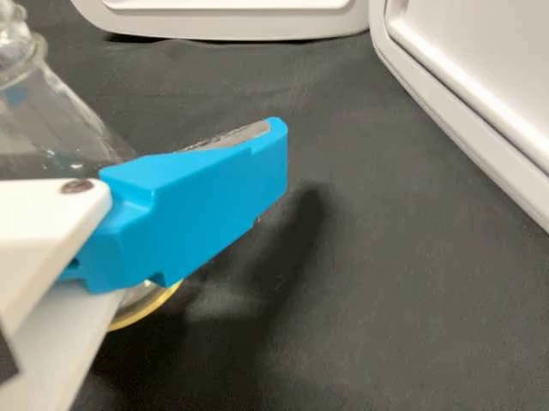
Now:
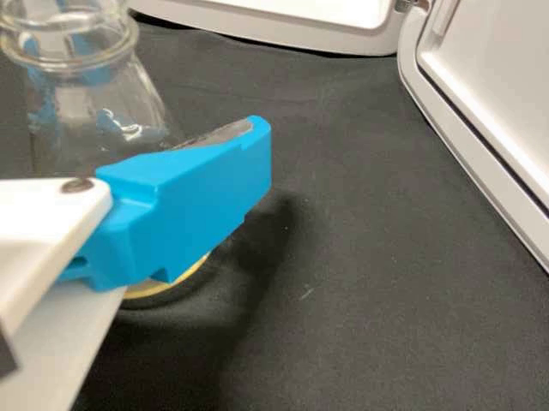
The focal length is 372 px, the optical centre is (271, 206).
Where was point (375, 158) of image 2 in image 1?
[354, 138]
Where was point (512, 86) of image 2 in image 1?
[482, 37]
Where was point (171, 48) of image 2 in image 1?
[143, 61]
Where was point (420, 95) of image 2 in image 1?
[396, 65]
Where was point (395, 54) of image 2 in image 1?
[368, 28]
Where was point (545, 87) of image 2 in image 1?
[514, 31]
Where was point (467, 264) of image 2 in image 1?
[458, 233]
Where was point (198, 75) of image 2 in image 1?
[171, 83]
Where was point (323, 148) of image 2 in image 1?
[300, 135]
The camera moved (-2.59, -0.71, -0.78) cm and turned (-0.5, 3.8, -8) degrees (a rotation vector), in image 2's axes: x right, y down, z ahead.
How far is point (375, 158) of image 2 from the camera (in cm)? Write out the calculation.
In image 1: (354, 138)
Lens distortion: small
Without the rotation = (354, 138) rotated by (0.5, -3.8, 8) degrees = (337, 146)
Shift in x = 337 − 375 = -38 px
Pixels from centre = 337 − 271 = 66 px
Depth = (focal length × move right − pixels from centre × move ahead) ÷ shift = (372 × (-2.59) − 66 × (-0.78)) ÷ (-38) = (-963.48 − (-51.48)) ÷ (-38) = -912 ÷ (-38) = 24.0 cm
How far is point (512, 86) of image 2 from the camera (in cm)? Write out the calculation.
In image 1: (482, 37)
Lens distortion: small
Without the rotation = (482, 37) rotated by (0.5, -3.8, 8) degrees = (472, 68)
Shift in x = 472 − 512 = -40 px
Pixels from centre = 472 − 271 = 201 px
Depth = (focal length × move right − pixels from centre × move ahead) ÷ shift = (372 × (-2.59) − 201 × (-0.78)) ÷ (-40) = (-963.48 − (-156.78)) ÷ (-40) = -806.7 ÷ (-40) = 20.2 cm
